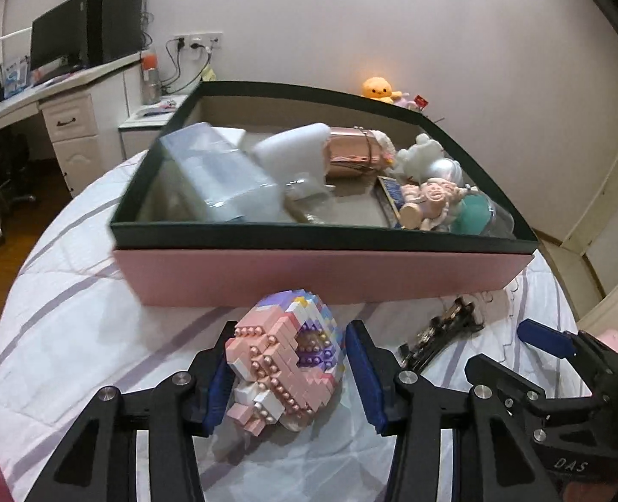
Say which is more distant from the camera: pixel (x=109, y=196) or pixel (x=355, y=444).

Pixel (x=109, y=196)

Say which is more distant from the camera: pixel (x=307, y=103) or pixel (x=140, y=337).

Pixel (x=307, y=103)

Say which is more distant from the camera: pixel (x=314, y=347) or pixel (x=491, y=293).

Pixel (x=491, y=293)

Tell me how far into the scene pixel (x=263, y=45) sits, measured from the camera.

37 inches

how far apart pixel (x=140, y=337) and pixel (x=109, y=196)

5 inches

